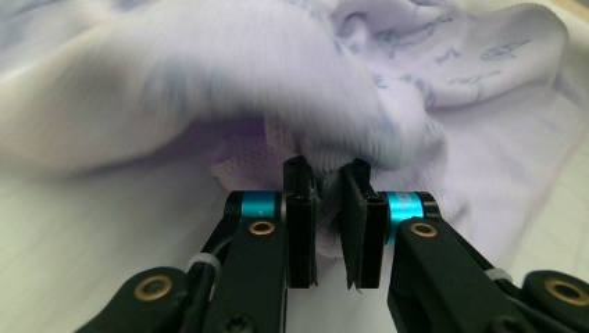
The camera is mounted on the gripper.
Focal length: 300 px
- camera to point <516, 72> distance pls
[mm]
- 192 mm
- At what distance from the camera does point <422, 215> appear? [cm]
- 7.9 cm
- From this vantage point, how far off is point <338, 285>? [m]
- 0.100 m
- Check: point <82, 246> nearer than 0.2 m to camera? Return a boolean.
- true
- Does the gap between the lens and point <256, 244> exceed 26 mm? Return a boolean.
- true
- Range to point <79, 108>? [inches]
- 3.8 in
